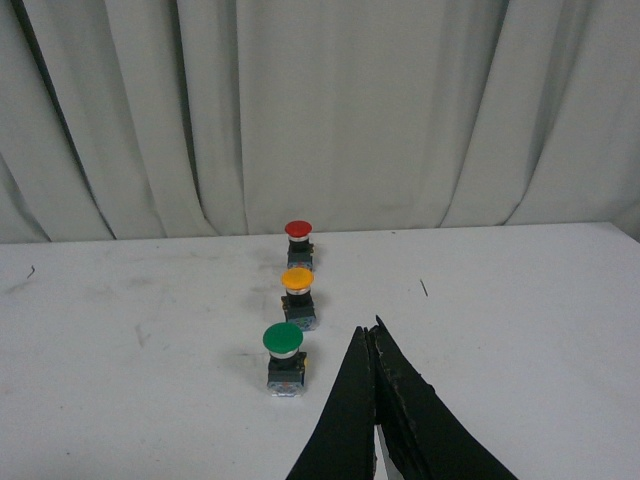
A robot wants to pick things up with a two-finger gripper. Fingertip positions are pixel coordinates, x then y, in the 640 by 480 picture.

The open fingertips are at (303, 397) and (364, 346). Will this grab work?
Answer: No

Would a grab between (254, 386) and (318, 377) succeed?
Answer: No

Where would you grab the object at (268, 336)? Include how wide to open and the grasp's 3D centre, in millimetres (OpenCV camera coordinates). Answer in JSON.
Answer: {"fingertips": [[254, 361], [314, 354]], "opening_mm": 59, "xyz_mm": [-36, 111, 392]}

